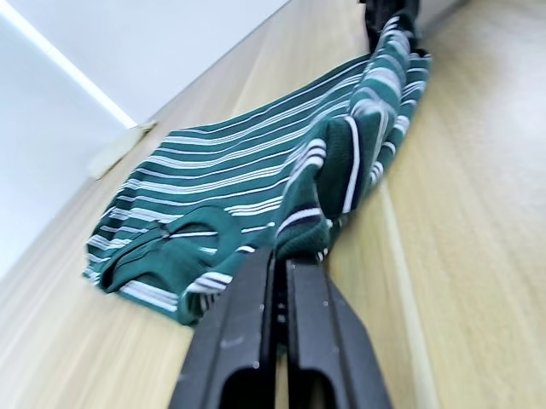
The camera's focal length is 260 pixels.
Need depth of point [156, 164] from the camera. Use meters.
about 0.352 metres
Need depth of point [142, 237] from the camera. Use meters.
about 0.228 metres
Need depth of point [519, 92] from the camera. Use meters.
about 0.143 metres
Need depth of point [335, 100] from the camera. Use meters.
about 0.227 metres
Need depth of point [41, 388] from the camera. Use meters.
about 0.212 metres
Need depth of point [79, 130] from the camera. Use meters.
about 0.771 metres
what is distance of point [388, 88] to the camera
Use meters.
about 0.145 metres
